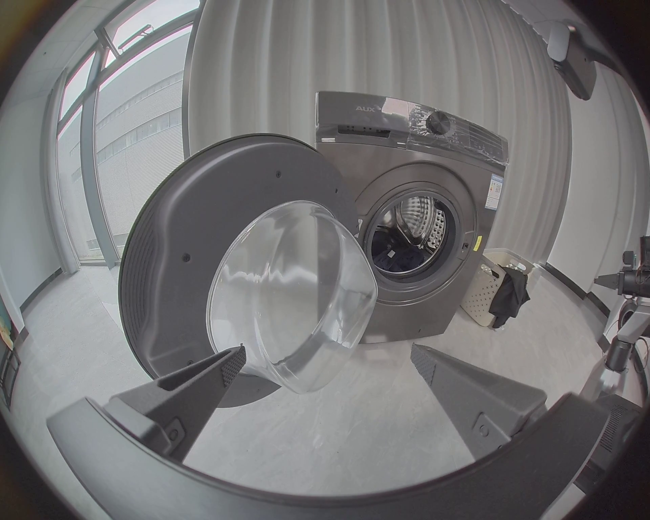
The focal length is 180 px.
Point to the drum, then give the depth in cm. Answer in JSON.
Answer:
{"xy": [409, 236], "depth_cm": 78.3}

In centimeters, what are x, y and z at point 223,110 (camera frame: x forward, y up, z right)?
(63.7, 74.7, -50.7)

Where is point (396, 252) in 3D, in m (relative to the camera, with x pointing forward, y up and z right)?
(0.743, 0.030, 0.319)

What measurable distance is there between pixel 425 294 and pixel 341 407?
484 mm

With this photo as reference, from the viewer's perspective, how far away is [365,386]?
1.759 ft

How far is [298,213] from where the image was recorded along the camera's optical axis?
22.8 centimetres

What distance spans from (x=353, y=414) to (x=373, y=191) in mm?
671

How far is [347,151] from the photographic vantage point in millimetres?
361

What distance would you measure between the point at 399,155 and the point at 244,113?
802 millimetres

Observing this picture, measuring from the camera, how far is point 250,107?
2.155ft

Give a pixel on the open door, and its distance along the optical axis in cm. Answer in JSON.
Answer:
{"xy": [236, 271], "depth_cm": 17.5}

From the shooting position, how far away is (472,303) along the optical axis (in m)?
0.779

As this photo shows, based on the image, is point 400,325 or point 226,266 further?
point 400,325

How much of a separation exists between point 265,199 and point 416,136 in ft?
1.272

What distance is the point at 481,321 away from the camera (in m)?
0.709

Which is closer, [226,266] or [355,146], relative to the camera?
[226,266]

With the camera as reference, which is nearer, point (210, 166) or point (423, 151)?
point (210, 166)

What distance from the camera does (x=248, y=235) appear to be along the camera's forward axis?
0.178 metres

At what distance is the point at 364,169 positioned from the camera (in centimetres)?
38.1
